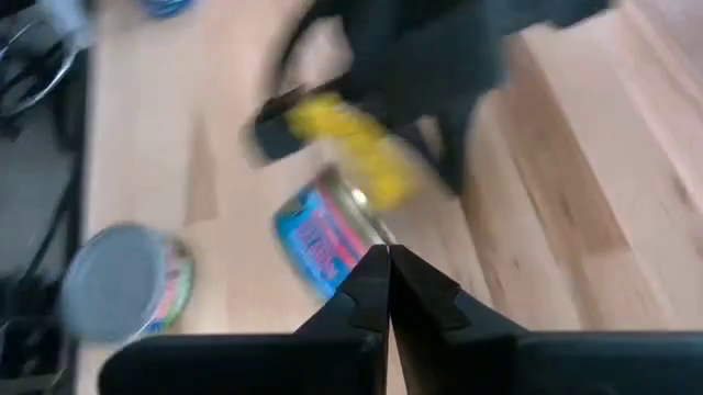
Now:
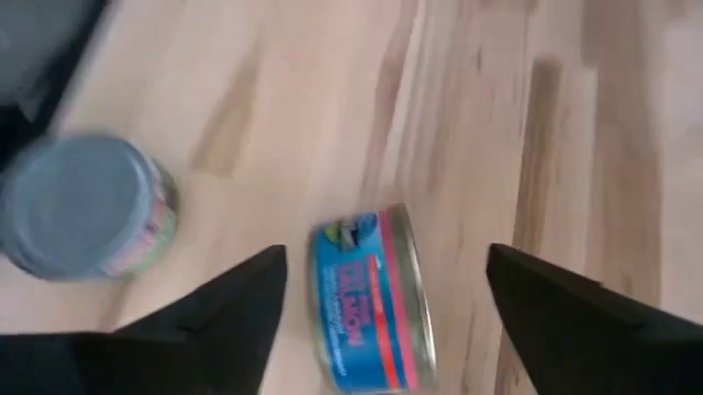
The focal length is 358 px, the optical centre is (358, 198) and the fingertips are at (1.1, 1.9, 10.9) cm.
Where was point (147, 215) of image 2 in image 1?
[165, 267]
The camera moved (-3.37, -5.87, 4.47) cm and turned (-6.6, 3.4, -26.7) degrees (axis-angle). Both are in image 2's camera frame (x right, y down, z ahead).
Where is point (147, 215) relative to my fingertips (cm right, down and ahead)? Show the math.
In image 1: (165, 267)
Lens distortion: small
Corrected for the turn = (165, 267) rotated by (6.6, -3.4, 26.7) degrees = (136, 126)
Disparity in y = 126 - 215 = -89 px
Pixels from centre = 126 - 198 = -72 px
Depth = (focal length · move down - pixels from centre · move ahead) / disparity = (358 · (-5.87) - (-72) · 4.47) / (-89) = (-2101.46 - (-321.84)) / (-89) = -1779.62 / (-89) = 20.0 cm
Right of the camera = (x - centre x) · depth / focal length = (147 - 358) · 20.0 / 358 = -11.8 cm
Down from the camera = (y - centre y) · depth / focal length = (215 - 198) · 20.0 / 358 = 0.9 cm
From the fingertips = (right, down, depth) - fingertips = (-11.8, 0.9, 20.0) - (1.1, 1.9, 10.9) = (-12.9, -1.0, 9.1) cm
If I closed now, would that point be between the fingertips? no
